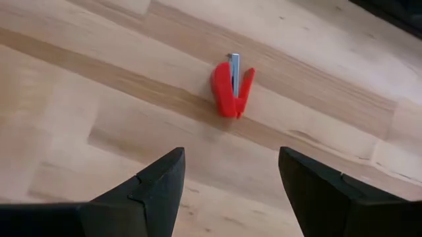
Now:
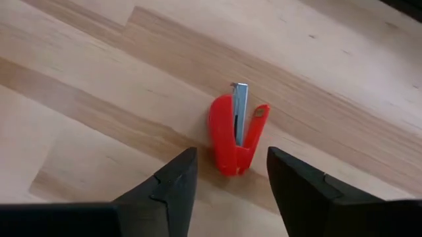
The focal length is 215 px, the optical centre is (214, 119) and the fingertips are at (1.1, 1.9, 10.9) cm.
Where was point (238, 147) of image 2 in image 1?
[235, 98]
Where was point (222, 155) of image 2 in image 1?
[224, 105]
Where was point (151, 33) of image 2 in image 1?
[164, 20]
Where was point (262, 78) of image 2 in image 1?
[248, 50]
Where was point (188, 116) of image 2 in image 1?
[197, 80]
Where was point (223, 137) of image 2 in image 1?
[224, 92]
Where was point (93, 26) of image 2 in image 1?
[118, 16]
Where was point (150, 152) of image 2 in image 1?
[171, 108]
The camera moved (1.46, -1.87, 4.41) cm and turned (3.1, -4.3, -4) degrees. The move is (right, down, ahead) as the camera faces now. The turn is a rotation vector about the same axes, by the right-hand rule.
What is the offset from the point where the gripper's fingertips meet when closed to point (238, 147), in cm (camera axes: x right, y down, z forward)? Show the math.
Same point in image 1: (235, 98)
Lens distortion: small
Corrected for the turn = (235, 98) rotated by (-3.1, 4.3, 4) degrees = (252, 112)
Parallax in y = 112 − 147 = -35 px
Pixels from centre = 112 − 119 = -7 px
Depth = (focal length × move down − pixels from centre × move ahead) ÷ parallax = (215 × (-1.87) − (-7) × 4.41) ÷ (-35) = (-402.05 − (-30.87)) ÷ (-35) = -371.18 ÷ (-35) = 10.6 cm
Right of the camera = (x − centre x) × depth ÷ focal length = (238 − 214) × 10.6 ÷ 215 = 1.2 cm
Down from the camera = (y − centre y) × depth ÷ focal length = (147 − 119) × 10.6 ÷ 215 = 1.4 cm
Offset = (right, down, depth) − fingertips = (1.2, 1.4, 10.6) − (1.1, 1.9, 10.9) = (0.1, -0.5, -0.3) cm
If I closed now, would that point be between the fingertips? yes
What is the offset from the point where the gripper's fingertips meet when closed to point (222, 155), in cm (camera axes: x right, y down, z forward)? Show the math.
Same point in image 1: (224, 105)
Lens distortion: small
Corrected for the turn = (224, 105) rotated by (-3.1, 4.3, 4) degrees = (241, 118)
Parallax in y = 118 − 155 = -37 px
Pixels from centre = 118 − 119 = -1 px
Depth = (focal length × move down − pixels from centre × move ahead) ÷ parallax = (215 × (-1.87) − (-1) × 4.41) ÷ (-37) = (-402.05 − (-4.41)) ÷ (-37) = -397.64 ÷ (-37) = 10.7 cm
Right of the camera = (x − centre x) × depth ÷ focal length = (222 − 214) × 10.7 ÷ 215 = 0.4 cm
Down from the camera = (y − centre y) × depth ÷ focal length = (155 − 119) × 10.7 ÷ 215 = 1.8 cm
Offset = (right, down, depth) − fingertips = (0.4, 1.8, 10.7) − (1.1, 1.9, 10.9) = (-0.7, -0.1, -0.2) cm
If I closed now, would that point be between the fingertips? yes
